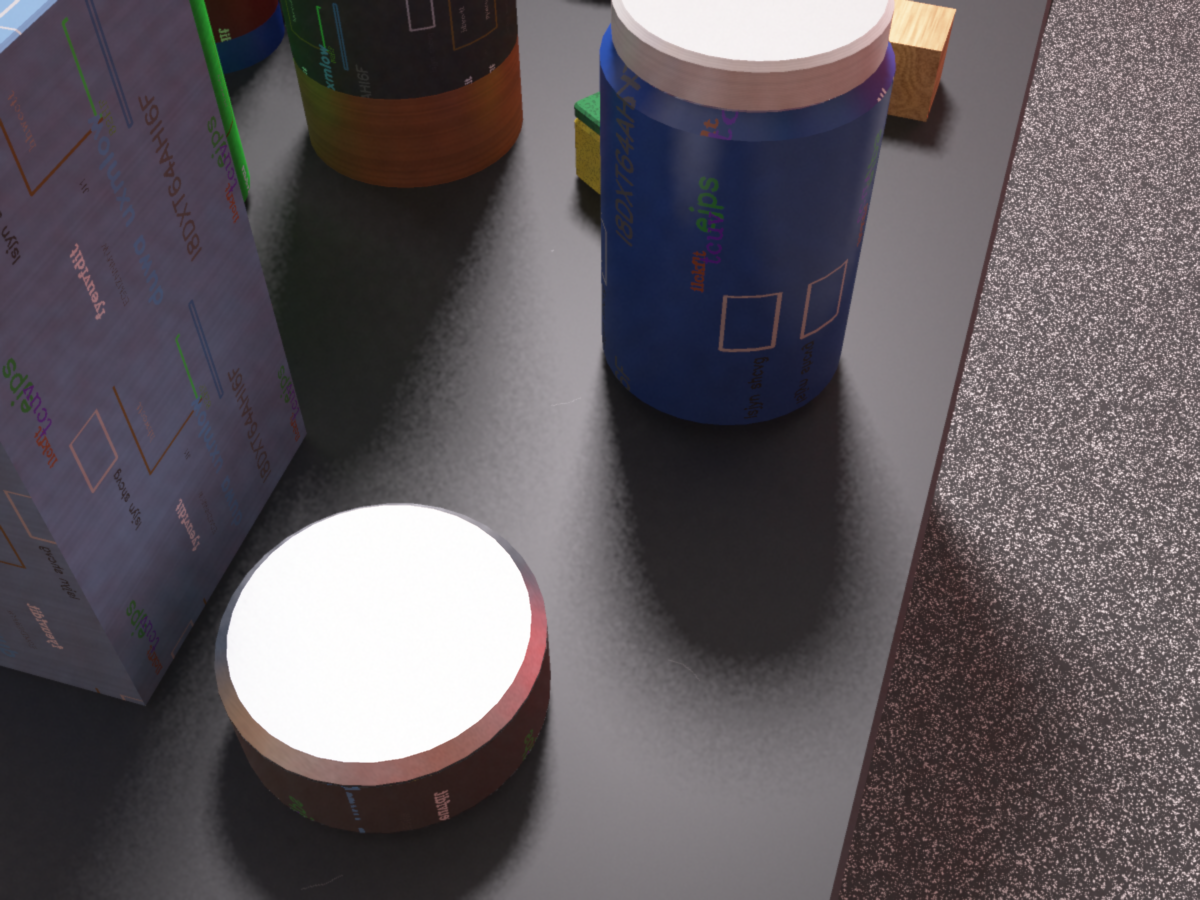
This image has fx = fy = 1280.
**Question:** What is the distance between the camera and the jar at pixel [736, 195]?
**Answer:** 34.1 cm

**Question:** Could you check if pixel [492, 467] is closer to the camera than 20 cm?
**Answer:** No

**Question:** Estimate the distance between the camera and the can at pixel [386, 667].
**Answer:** 31.8 cm

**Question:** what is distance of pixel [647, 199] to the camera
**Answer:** 35.5 cm

